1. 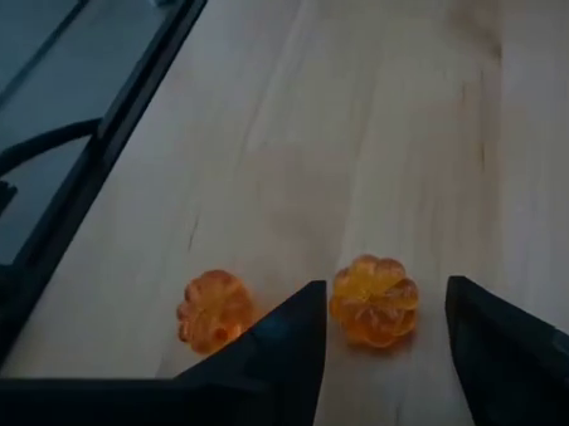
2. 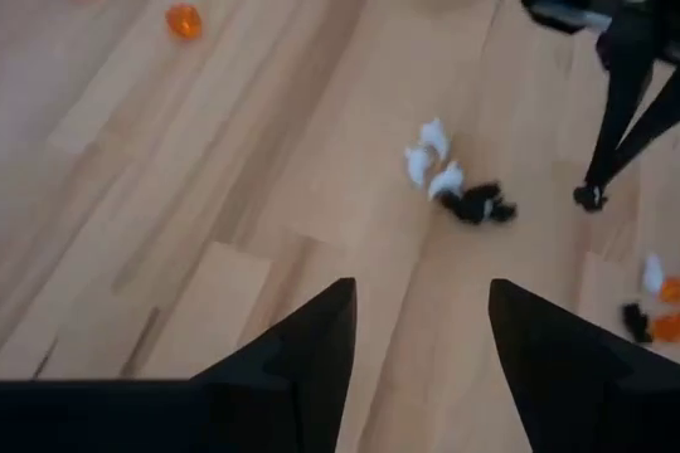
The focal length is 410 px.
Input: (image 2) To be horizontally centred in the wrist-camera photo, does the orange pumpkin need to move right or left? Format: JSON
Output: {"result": "right"}
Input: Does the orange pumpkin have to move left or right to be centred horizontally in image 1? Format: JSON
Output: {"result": "left"}
